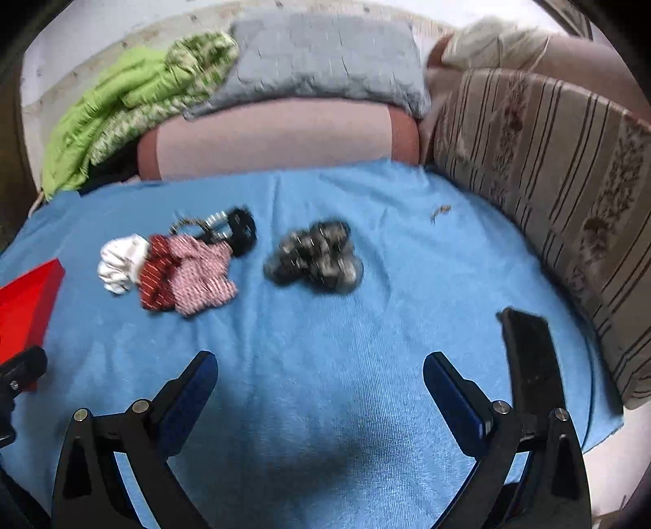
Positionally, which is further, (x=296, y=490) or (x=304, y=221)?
(x=304, y=221)

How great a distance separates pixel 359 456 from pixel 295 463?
0.045m

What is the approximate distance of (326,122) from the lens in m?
0.531

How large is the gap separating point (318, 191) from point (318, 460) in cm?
42.0

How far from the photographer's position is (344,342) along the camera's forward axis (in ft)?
0.711

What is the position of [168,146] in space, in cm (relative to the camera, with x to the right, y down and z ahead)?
(-39.7, -34.6, 49.1)

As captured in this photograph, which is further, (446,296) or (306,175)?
(306,175)

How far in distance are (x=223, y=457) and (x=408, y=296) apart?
0.764 ft

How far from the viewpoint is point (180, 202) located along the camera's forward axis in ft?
1.391

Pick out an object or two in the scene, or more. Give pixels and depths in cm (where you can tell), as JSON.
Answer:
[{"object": "black phone", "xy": [531, 358]}, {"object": "grey-brown scrunchie", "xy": [315, 256], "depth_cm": 24.8}]

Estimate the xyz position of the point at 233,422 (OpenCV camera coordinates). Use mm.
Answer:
(-65, 107, 157)

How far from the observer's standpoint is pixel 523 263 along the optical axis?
0.303m

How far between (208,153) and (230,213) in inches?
15.21

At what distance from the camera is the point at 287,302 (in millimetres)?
250

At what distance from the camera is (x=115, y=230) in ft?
1.158

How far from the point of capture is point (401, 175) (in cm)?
53.2

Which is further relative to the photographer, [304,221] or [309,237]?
[304,221]

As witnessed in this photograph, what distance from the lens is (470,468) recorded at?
0.406ft
